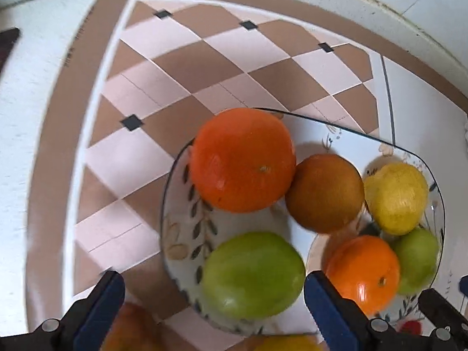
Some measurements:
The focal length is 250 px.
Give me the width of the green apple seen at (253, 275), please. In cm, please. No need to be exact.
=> 6 cm
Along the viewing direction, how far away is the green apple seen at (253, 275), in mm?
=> 130 mm
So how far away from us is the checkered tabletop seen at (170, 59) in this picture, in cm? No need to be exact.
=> 19 cm
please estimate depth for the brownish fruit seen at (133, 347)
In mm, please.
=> 125 mm
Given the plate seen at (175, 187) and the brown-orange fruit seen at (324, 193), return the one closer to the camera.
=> The brown-orange fruit
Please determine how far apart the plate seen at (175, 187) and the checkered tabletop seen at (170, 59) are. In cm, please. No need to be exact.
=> 12 cm
